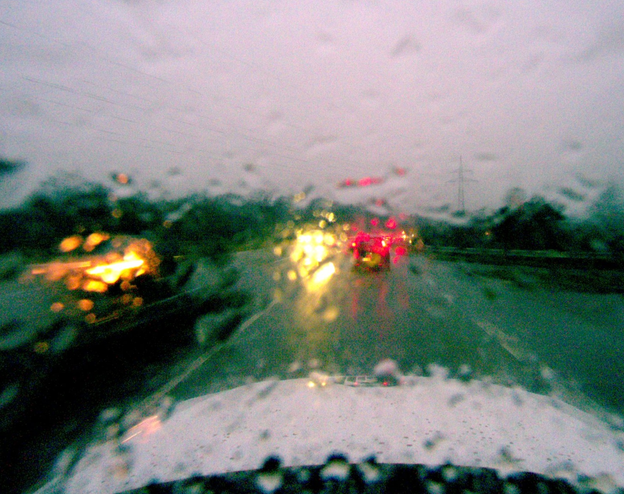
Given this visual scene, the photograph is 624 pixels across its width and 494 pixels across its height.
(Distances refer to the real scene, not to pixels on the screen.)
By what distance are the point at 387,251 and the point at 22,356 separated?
10.8m

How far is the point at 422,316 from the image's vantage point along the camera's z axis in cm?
671

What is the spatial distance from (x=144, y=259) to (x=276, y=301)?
4.88 metres

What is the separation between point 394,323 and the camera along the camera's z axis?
20.8ft

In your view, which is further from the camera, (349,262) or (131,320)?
(349,262)

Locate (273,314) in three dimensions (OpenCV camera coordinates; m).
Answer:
(-0.67, 1.26, 7.51)

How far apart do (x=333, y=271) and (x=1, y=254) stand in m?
43.8

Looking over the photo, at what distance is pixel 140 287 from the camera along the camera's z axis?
11.3 metres

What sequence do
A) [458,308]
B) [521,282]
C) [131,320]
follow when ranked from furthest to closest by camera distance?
[521,282]
[458,308]
[131,320]

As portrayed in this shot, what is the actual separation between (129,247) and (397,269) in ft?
27.3

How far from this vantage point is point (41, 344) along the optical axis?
4607 millimetres

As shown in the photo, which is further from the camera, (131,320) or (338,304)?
(338,304)

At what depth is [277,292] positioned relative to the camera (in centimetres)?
955

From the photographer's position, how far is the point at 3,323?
7.43 metres

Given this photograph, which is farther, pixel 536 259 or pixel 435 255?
pixel 435 255

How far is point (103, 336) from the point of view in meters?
4.77

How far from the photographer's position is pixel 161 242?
13.1 metres

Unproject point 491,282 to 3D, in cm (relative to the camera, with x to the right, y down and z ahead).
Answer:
(569, 110, 1149)

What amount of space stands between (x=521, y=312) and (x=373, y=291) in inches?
270

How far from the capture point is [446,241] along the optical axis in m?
30.2

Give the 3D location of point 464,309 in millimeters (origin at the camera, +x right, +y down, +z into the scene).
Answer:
(3027, 1212, 7246)

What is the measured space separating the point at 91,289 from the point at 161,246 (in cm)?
260

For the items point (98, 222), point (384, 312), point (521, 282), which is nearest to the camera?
point (384, 312)
